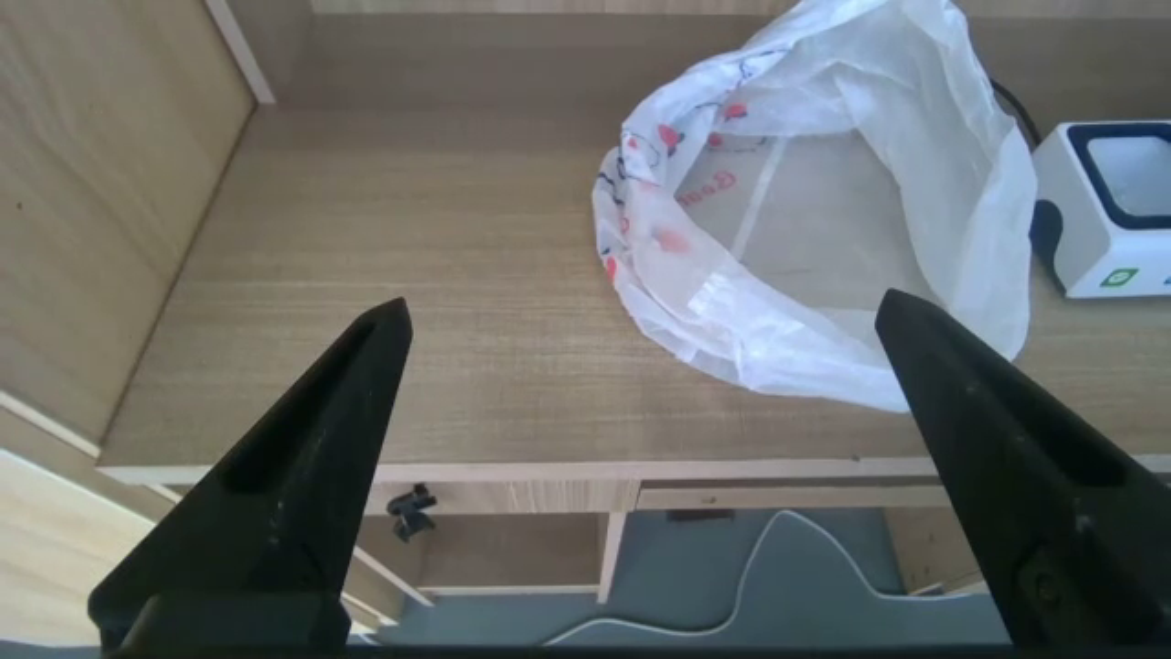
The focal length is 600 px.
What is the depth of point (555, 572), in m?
0.835
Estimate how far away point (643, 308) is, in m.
0.368
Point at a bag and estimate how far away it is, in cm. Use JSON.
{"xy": [804, 202], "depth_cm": 44.9}
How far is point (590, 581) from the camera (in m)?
0.831
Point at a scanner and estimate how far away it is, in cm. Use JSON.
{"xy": [1107, 183], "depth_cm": 39.3}
